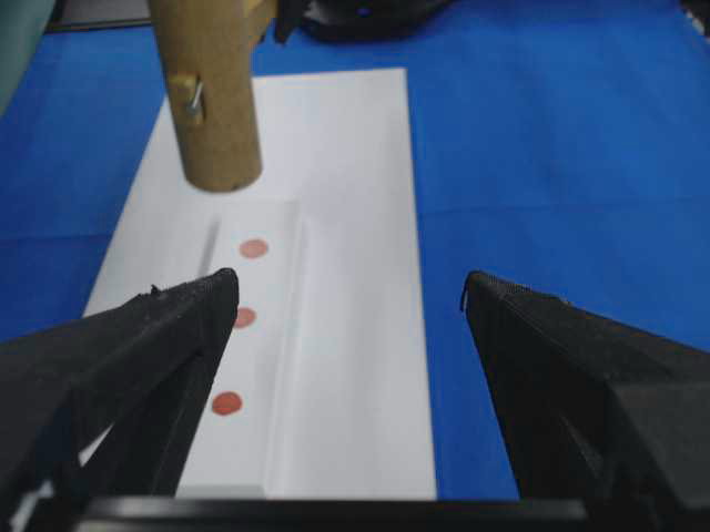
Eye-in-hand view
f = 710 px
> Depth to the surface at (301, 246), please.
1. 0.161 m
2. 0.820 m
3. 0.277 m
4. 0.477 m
4. 0.477 m
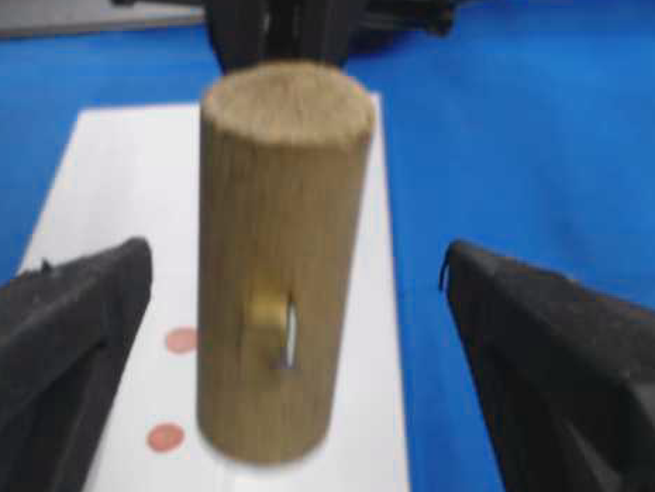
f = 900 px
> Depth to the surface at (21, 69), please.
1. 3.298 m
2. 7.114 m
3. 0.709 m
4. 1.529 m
3. 0.709 m
